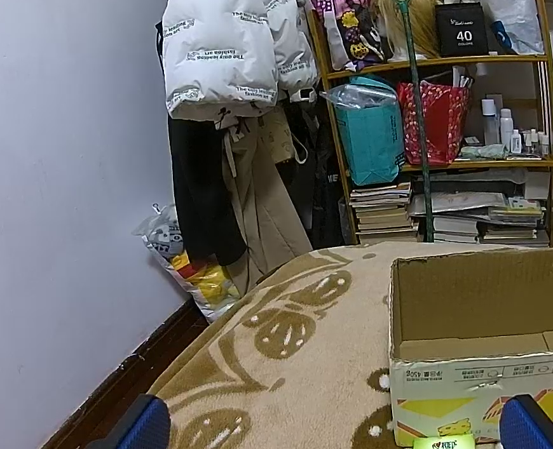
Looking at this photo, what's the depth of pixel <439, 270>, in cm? approx. 36.0 cm
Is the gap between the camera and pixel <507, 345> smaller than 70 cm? yes
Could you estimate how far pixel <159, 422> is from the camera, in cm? approx. 9.2 cm
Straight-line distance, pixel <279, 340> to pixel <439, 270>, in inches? approx. 9.3 in
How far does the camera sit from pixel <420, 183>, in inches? approx. 47.1 in
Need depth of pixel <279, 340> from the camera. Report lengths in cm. approx. 49.9 cm
